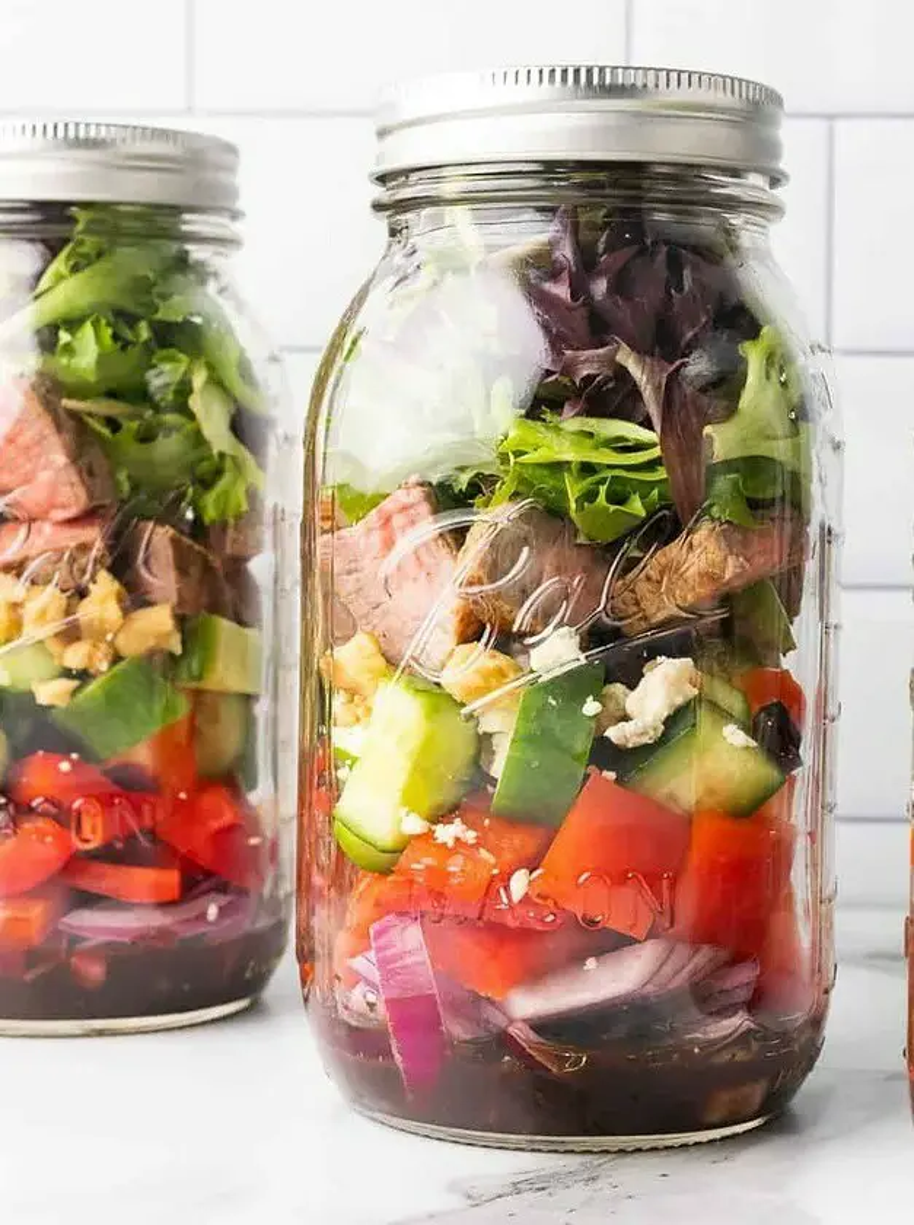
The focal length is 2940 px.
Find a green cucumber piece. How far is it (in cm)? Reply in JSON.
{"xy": [407, 764], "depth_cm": 49.8}
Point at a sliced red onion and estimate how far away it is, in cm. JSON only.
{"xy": [614, 980], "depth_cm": 49.2}
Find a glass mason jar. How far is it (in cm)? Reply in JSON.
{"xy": [569, 623], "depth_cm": 48.9}
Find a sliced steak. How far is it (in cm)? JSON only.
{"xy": [706, 569], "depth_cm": 49.1}
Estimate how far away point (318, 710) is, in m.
0.534
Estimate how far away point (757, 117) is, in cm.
50.6
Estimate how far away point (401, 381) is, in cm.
50.7
